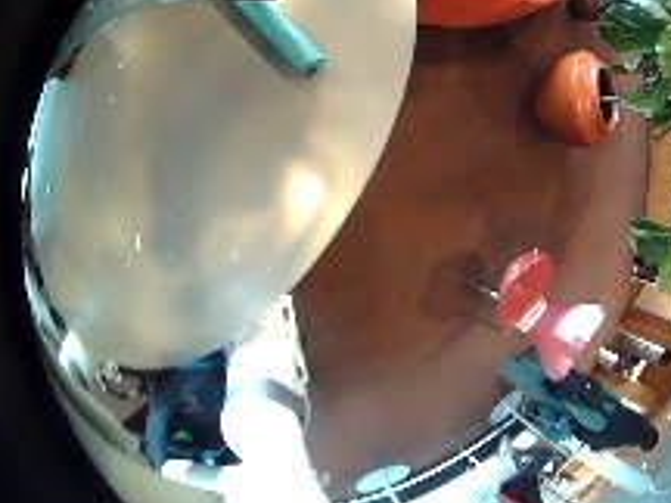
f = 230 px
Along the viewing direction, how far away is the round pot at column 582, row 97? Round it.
Close to 0.6 meters.

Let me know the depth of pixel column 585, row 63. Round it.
I'd estimate 0.5 meters.

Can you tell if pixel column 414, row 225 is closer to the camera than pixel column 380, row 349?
Yes.

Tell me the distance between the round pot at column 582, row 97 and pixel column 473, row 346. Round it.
1.9 meters

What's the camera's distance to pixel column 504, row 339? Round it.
1.6 meters.

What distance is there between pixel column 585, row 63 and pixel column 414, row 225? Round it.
Just about 1.4 meters.

